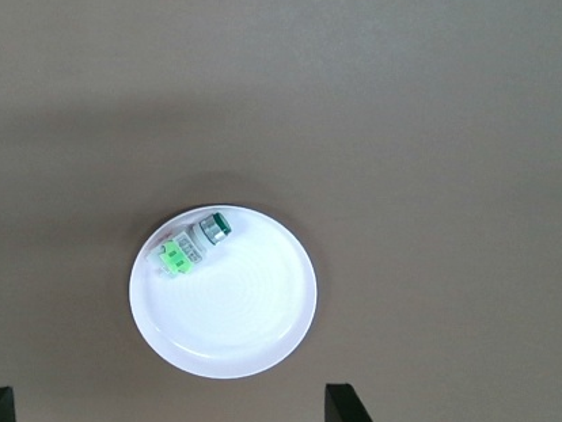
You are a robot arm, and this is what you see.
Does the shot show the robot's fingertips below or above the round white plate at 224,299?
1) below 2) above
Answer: 1
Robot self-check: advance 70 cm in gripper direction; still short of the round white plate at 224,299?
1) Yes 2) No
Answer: 2
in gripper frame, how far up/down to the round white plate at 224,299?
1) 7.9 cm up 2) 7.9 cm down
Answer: 2
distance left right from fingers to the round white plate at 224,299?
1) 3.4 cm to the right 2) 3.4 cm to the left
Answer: 1
